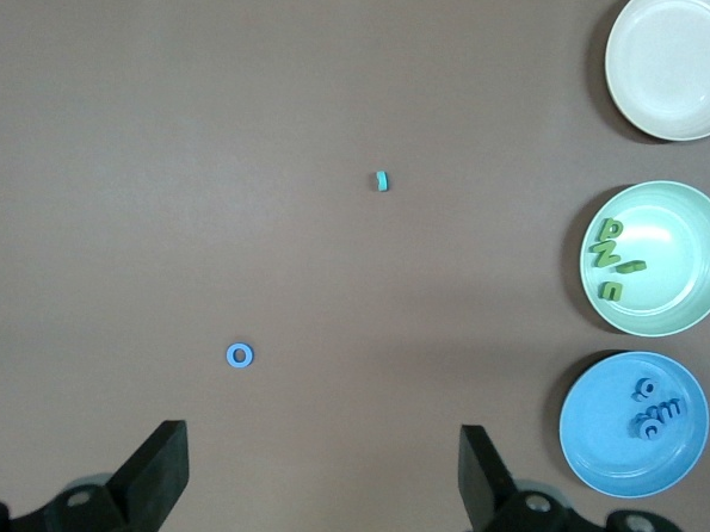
sensor-to-point (414, 453) distance: 0.611 meters.
straight-line distance point (417, 111) to point (414, 453): 0.447 meters.
depth reading for point (582, 303): 0.608 meters.
point (66, 465) observed depth: 0.597 meters.
lens-to-point (284, 359) distance: 0.598 meters.
line length point (582, 303) to point (263, 511): 0.506 meters.
